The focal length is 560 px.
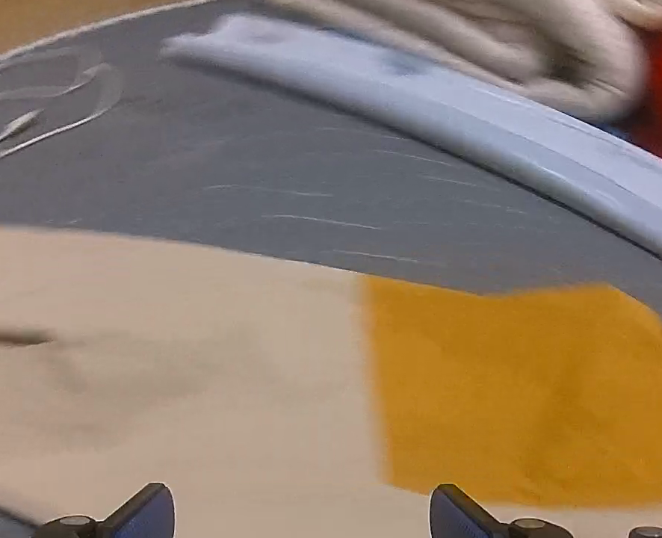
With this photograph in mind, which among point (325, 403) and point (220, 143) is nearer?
point (325, 403)

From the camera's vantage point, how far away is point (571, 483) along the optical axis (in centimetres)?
20.9

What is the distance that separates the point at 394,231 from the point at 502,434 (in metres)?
0.173

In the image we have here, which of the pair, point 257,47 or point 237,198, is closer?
point 237,198

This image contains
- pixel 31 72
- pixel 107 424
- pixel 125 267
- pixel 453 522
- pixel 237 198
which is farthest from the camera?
pixel 31 72

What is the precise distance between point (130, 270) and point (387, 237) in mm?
168

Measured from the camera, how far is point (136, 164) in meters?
0.353

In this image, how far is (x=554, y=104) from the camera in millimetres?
570

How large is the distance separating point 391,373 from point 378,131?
28.3 cm

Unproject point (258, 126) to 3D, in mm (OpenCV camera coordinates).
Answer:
(-56, -113, 423)

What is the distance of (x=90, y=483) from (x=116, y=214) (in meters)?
0.179

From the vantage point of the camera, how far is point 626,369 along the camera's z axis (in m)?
0.258

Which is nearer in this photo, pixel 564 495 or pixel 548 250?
pixel 564 495

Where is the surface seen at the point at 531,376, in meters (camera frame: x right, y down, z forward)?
(0.096, 0.049, 0.249)

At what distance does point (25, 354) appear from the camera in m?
0.216

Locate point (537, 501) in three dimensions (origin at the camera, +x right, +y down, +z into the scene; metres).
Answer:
(0.086, 0.092, 0.201)

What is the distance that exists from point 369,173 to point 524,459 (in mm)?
252

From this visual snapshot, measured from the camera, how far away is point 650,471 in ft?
0.722

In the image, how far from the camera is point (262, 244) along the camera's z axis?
318 millimetres

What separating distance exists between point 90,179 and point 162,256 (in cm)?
10.9

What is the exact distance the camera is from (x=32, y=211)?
299 mm

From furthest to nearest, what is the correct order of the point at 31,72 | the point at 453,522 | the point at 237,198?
the point at 31,72, the point at 237,198, the point at 453,522

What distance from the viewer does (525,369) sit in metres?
0.252
